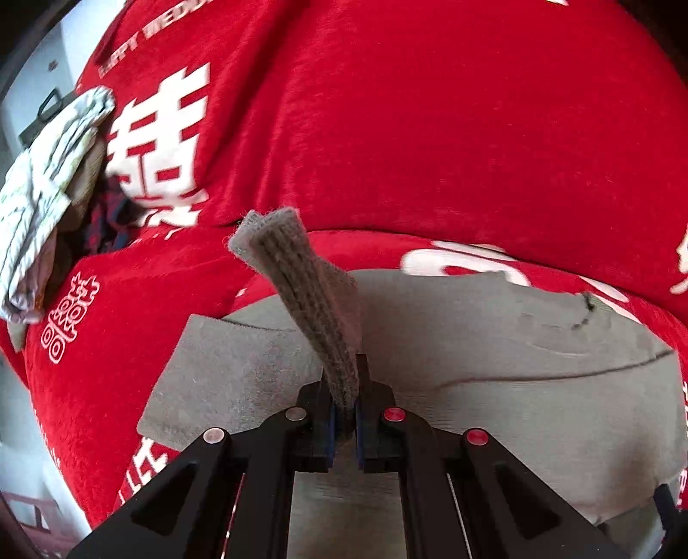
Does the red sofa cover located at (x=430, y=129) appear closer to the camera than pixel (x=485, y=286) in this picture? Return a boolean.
True
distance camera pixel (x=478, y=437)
About 0.063 m from the camera.
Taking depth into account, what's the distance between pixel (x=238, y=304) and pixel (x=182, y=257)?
0.133 m
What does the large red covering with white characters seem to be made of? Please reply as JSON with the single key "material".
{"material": "fabric"}
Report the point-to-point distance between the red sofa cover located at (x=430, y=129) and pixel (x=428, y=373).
0.197 m
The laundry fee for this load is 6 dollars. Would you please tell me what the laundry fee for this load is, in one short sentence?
The laundry fee is 6 dollars.
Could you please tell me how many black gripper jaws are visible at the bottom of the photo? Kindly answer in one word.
Two
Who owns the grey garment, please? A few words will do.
Can't tell from the photo.
